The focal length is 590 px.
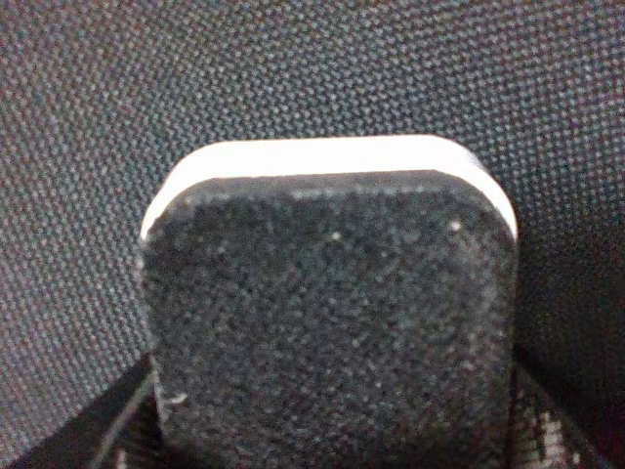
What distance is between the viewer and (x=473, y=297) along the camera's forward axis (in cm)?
8.6

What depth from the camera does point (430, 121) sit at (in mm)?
111

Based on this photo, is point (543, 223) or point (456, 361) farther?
point (543, 223)

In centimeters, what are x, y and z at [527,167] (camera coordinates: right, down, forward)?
(4.2, -1.4, 11.3)

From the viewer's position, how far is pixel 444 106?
111 millimetres

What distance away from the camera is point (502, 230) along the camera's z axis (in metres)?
0.084

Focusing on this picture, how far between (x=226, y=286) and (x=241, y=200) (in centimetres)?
1.3

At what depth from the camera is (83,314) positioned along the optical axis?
0.123 m

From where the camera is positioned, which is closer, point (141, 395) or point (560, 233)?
point (141, 395)

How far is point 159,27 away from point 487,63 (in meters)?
0.060

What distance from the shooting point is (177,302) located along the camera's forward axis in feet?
0.286

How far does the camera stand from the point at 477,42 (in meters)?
0.108

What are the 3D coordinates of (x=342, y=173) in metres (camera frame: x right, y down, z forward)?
(0.005, -0.009, 0.084)

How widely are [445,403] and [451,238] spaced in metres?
0.027

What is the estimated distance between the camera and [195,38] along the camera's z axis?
0.109 m

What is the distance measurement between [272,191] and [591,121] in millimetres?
66
